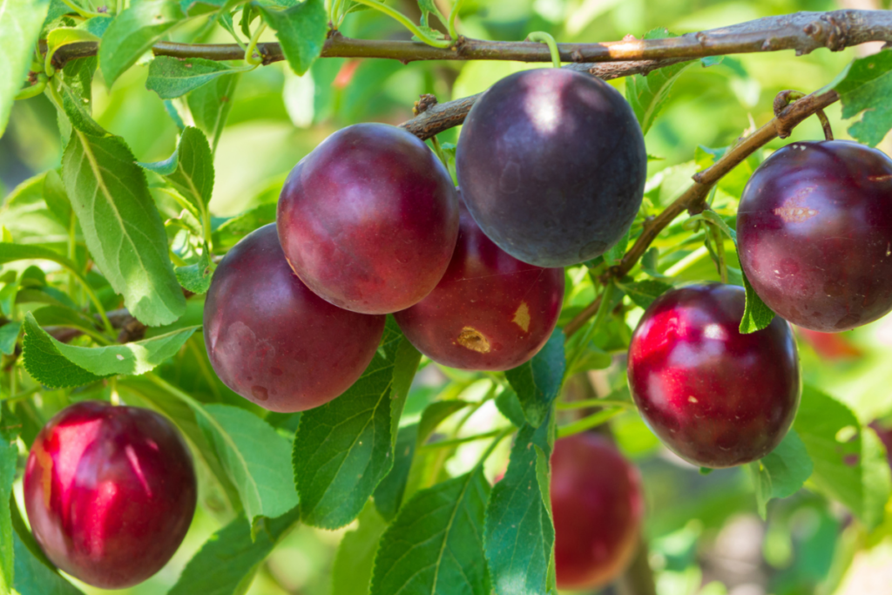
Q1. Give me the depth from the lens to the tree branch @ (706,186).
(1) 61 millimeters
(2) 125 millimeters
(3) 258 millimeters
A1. 3

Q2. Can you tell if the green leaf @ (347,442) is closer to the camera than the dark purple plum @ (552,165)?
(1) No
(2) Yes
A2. 1

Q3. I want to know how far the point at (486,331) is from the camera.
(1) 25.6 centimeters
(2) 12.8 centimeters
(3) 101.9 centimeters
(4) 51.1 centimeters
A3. 1

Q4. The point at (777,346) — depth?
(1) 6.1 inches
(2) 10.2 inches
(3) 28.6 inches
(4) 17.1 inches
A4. 2

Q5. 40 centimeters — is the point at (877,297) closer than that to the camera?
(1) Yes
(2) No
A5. 1

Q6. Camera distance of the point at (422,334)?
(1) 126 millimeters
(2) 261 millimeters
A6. 2

